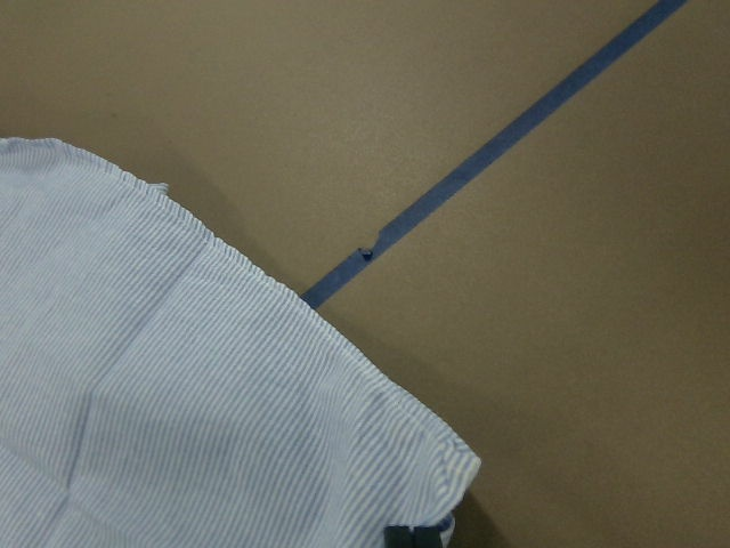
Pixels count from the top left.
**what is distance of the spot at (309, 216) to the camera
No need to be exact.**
About 25 centimeters.

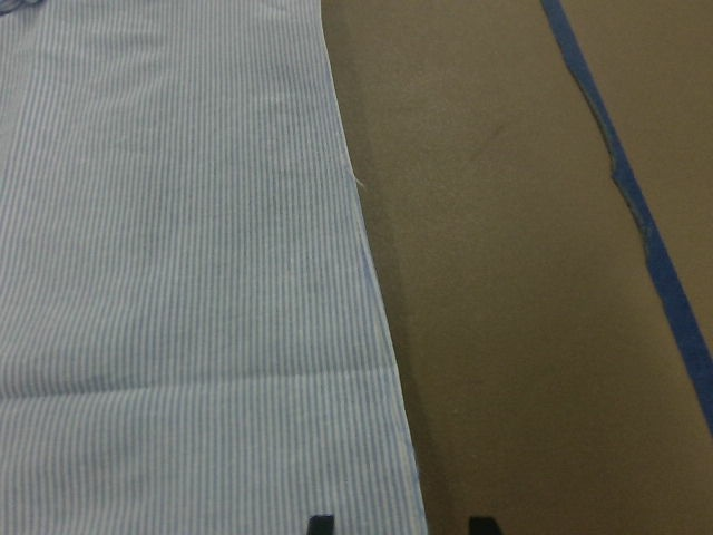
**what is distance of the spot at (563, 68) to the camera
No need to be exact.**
About 24 centimeters.

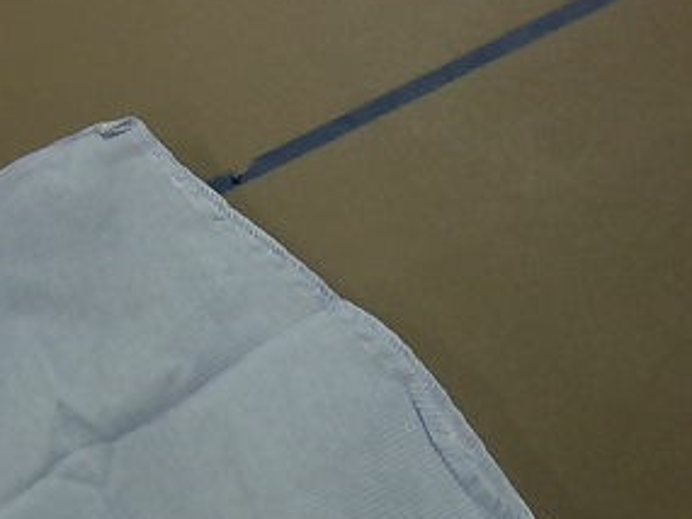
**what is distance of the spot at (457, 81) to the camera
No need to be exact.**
About 50 centimeters.

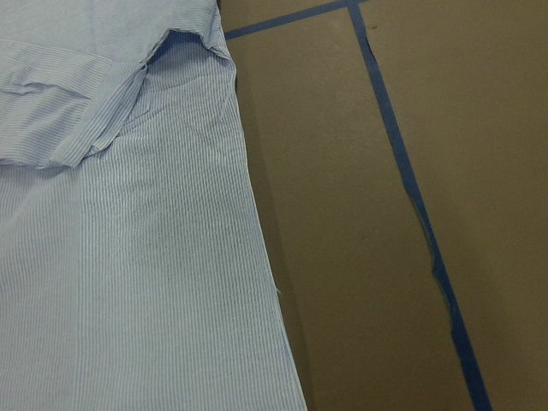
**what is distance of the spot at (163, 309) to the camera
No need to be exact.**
About 29 centimeters.

